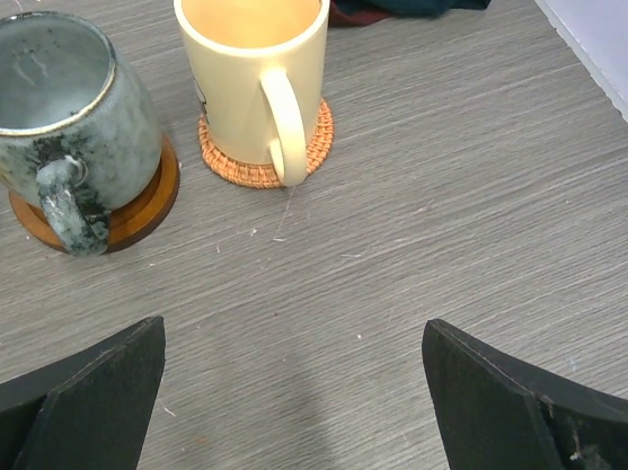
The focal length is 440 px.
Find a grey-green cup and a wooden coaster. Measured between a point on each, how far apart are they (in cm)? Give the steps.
Grey-green cup: at (32, 112), depth ≈ 26.5 cm
Wooden coaster: at (248, 175), depth ≈ 29.9 cm
Difference across the image ≈ 13.1 cm
Depth difference = 29.9 − 26.5 = 3.4 cm
Straight-line distance = √(difference across the image² + depth difference²) = √(13.1² + 3.4²) = 13.5 cm
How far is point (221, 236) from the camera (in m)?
0.290
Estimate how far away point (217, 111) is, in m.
0.260
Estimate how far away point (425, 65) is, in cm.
34.4
